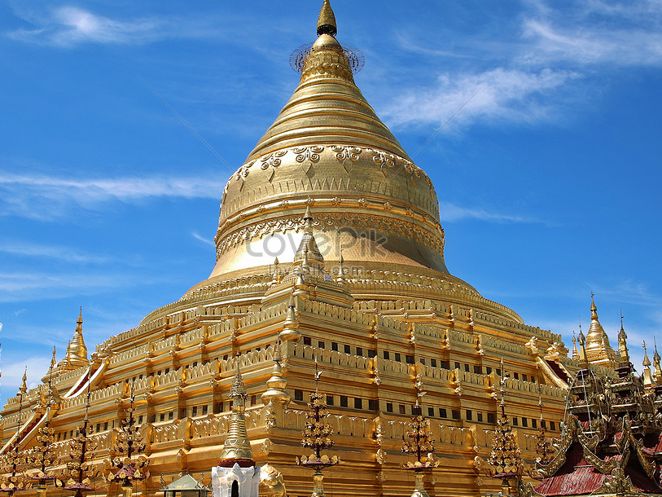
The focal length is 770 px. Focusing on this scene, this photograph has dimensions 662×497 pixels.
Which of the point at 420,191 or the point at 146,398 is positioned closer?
the point at 146,398

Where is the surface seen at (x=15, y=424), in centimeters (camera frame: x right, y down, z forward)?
(-1653, 920, 4010)

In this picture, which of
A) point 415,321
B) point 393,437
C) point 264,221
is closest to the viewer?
point 393,437

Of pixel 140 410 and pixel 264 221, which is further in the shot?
pixel 264 221

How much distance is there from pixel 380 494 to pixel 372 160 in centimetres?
2271

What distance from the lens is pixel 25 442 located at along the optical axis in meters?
36.3

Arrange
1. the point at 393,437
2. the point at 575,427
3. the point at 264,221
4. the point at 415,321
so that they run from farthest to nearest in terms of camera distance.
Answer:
the point at 264,221 > the point at 415,321 > the point at 393,437 > the point at 575,427

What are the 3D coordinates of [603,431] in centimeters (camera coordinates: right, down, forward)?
(719, 482, 2048)

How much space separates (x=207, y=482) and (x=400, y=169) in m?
25.4

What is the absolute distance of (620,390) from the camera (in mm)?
22440

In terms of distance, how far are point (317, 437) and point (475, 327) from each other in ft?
57.8

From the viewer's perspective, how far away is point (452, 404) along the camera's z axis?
105 ft

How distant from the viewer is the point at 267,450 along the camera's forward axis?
2418cm

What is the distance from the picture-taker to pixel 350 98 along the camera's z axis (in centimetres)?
5019

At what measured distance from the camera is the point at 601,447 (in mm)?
20188

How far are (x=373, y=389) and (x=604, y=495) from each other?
12.3 meters

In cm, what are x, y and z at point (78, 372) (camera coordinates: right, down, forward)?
(-1314, 646, 3987)

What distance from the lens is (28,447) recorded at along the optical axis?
35.9m

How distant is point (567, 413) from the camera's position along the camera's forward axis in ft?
71.9

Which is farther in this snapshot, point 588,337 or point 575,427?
point 588,337

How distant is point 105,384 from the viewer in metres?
37.9

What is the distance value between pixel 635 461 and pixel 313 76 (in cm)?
3793

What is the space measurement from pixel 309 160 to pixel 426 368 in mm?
16916
